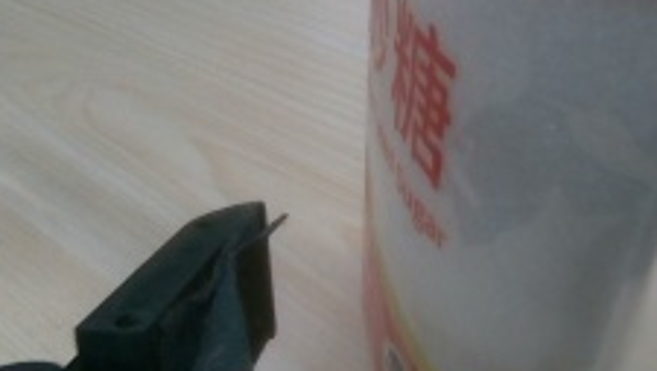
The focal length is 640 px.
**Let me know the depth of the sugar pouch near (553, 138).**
Looks like 6.8 cm.

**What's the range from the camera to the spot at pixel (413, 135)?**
About 9.0 cm.

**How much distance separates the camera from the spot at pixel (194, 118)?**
29.3 cm.

